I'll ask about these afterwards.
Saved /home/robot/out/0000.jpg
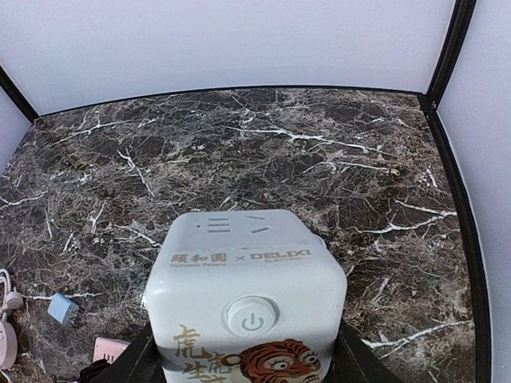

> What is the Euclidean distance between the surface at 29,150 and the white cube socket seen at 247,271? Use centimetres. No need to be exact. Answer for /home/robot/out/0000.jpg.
85
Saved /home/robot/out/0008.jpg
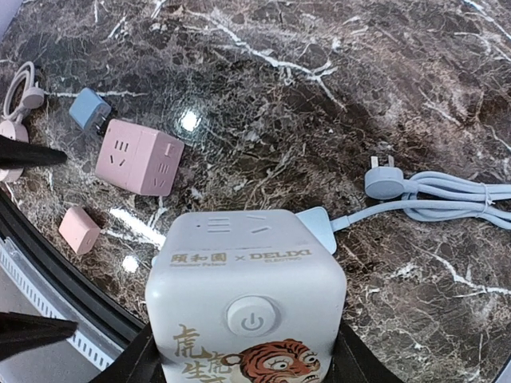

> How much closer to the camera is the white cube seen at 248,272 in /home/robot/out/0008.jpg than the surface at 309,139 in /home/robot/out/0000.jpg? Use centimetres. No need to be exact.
41
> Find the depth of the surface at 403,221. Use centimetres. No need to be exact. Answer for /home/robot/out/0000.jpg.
37
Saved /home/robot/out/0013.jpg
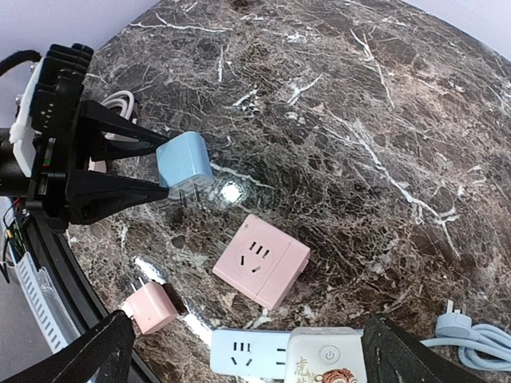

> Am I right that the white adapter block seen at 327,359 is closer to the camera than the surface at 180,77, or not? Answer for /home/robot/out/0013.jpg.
yes
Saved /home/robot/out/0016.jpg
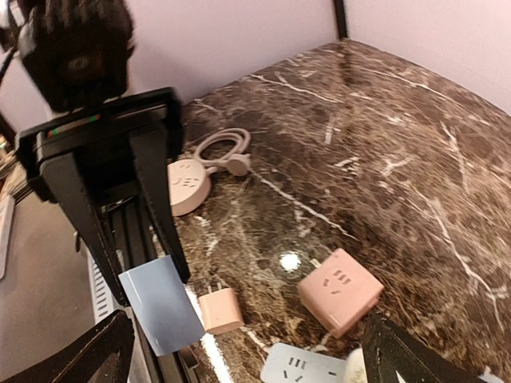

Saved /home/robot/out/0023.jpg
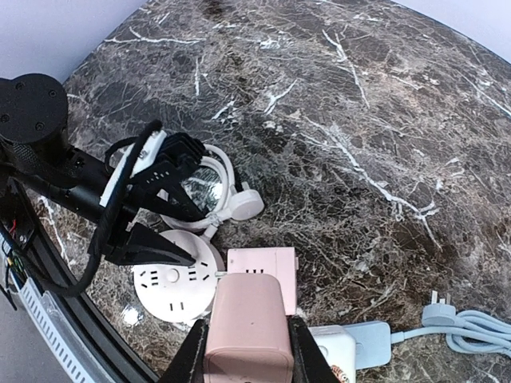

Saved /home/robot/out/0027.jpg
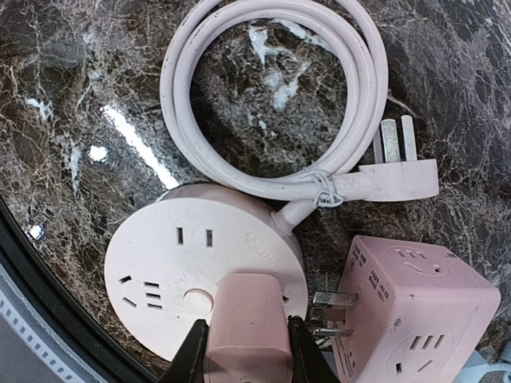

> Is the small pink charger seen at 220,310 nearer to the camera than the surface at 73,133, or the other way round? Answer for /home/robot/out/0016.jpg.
surface at 73,133
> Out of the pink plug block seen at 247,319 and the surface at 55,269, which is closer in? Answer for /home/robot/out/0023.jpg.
pink plug block seen at 247,319
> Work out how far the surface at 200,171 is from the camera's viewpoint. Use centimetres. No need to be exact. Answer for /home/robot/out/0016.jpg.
43
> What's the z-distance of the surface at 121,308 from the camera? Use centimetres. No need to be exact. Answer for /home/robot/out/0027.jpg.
12
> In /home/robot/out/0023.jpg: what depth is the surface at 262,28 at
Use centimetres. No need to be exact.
41
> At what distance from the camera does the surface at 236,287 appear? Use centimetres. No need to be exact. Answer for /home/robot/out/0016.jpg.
32
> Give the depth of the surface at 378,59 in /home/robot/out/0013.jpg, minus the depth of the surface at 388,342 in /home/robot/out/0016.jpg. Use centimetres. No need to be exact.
26
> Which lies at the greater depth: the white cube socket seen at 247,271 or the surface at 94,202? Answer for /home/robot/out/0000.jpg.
surface at 94,202
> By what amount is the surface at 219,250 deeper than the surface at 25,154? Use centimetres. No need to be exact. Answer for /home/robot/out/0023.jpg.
16
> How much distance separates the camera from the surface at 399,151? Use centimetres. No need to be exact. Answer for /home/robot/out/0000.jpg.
44
